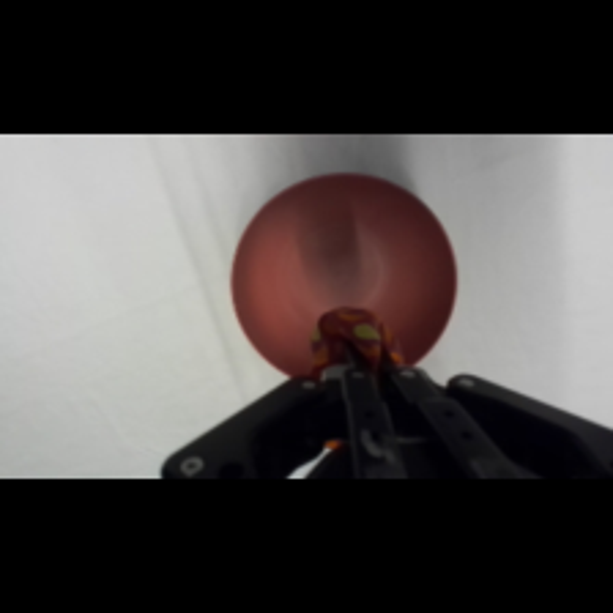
hey which is further back, pixel <381, 428> or pixel <578, 258>
Answer:
Pixel <578, 258> is deeper.
Please report the distance between the lens and pixel <113, 195>. No need to be exact.
Answer:
31 centimeters.
How far away from the viewer does pixel <521, 296> sit? No need to be exact.
Answer:
Roughly 31 centimeters from the viewpoint.
In this image, is pixel <102, 400> over 85 centimeters away from the camera?
Answer:
No
For this image, determine the depth of pixel <39, 305>. No need to be exact.
Answer:
35 centimeters.
How far away from the viewer does pixel <420, 223> sit? No need to be exact.
Answer:
I'd estimate 25 centimeters.
